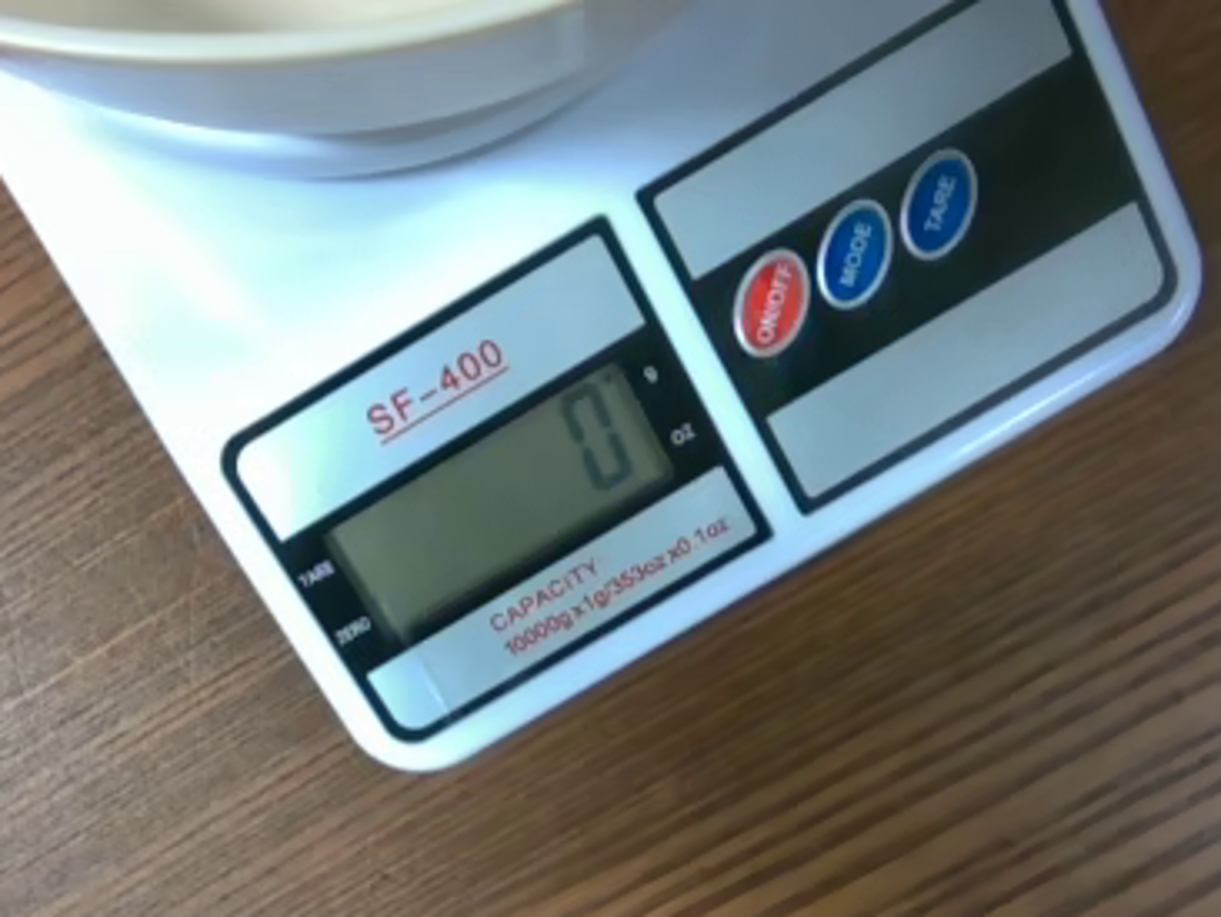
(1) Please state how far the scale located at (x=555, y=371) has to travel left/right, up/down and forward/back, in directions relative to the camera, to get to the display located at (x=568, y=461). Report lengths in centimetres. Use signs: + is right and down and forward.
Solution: (0.2, 1.3, 0.3)
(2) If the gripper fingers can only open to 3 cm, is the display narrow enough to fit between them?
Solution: Yes.
